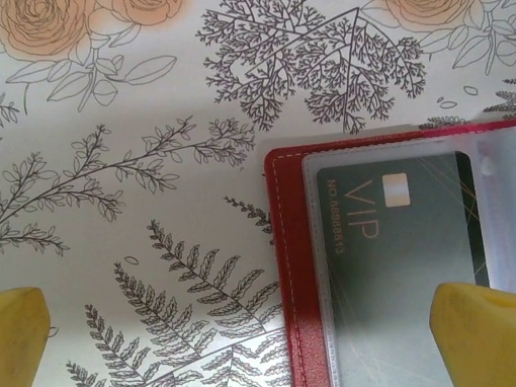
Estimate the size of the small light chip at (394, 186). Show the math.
Physical size: about 1.1 cm
Endpoints: (393, 173), (398, 206)
Size in the image = sqrt((398 - 393)^2 + (206 - 173)^2) = 33 px
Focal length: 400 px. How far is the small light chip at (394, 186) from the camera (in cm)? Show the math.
Distance = focal length * physical size / size in the image = 400 * 1.1 / 33 = 13.3 cm
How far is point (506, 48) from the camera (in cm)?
14.8
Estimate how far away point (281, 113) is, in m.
0.15
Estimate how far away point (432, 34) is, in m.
0.15
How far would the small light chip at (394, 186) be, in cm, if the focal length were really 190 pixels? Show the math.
Distance = focal length * physical size / size in the image = 190 * 1.1 / 33 = 6.3 cm
